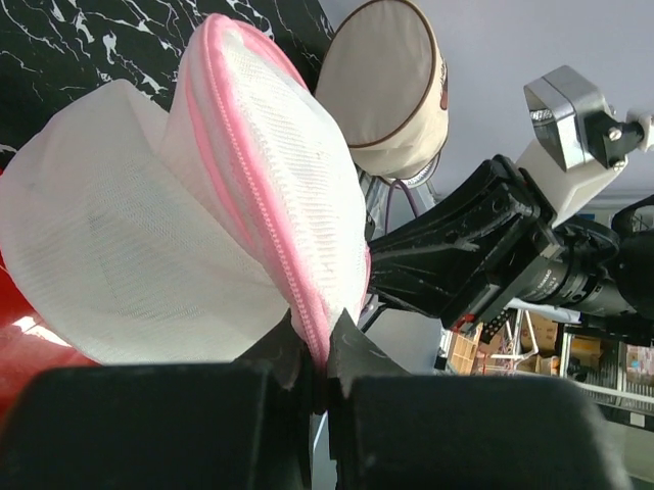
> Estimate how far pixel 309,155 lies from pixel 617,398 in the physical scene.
Approx. 380.6 cm.
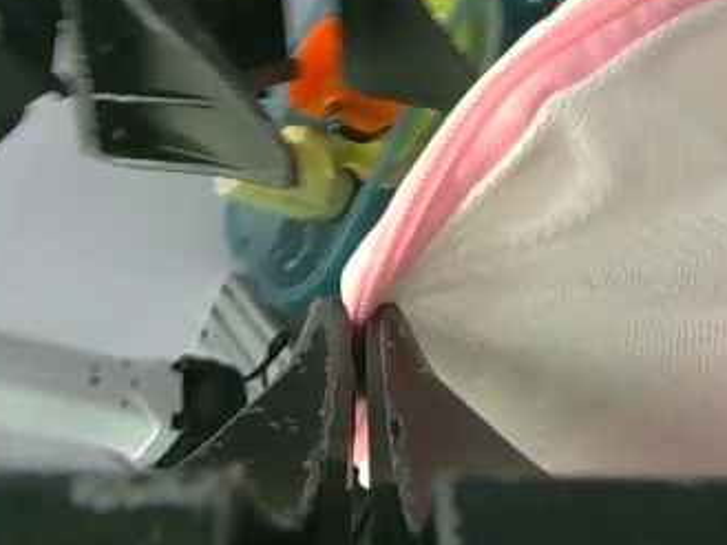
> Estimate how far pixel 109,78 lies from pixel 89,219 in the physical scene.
Approx. 66.1 cm.
